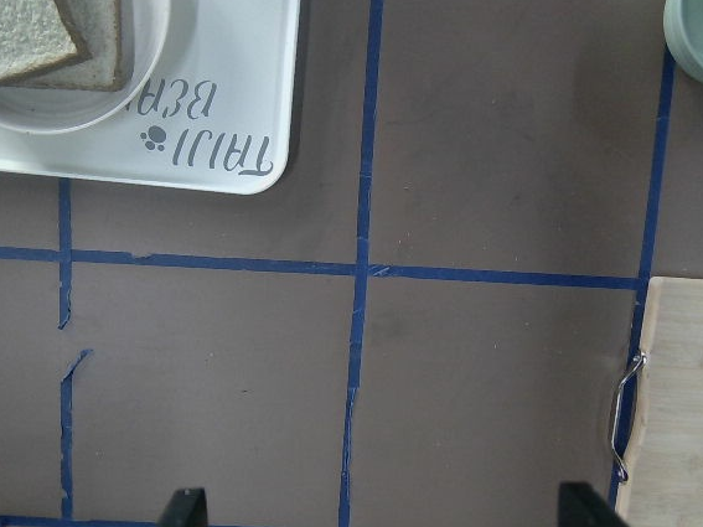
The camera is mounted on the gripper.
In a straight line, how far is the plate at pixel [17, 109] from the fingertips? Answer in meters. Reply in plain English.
Right now, the plate at pixel [17, 109] is 0.446 meters from the gripper tips.
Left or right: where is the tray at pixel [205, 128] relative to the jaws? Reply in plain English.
In the photo, the tray at pixel [205, 128] is found to the left of the gripper.
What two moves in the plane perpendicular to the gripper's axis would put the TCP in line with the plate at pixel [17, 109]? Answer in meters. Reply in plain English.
The sideways and vertical offset from the gripper's axis to the plate at pixel [17, 109] is 0.266 meters to the left and 0.167 meters up.
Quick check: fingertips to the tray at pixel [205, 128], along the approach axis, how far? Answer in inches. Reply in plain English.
In the gripper's forward direction, the gap from the tips to the tray at pixel [205, 128] measures 12.6 inches.
